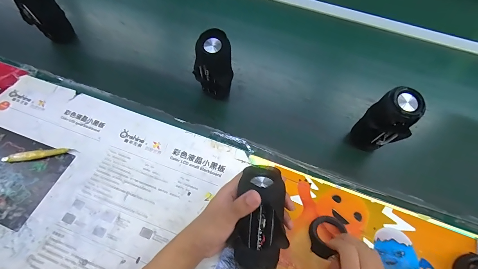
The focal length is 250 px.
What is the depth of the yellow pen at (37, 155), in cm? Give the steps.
Opposite edges: (1, 159), (73, 149)
Actual span parallel to the image plane ≈ 13.6 cm
Span in the image = √((73 - 1)² + (159 - 149)²) = 73 px
Distance = focal length · actual span / span in the image = 250 · 13.6 / 73 = 46.6 cm
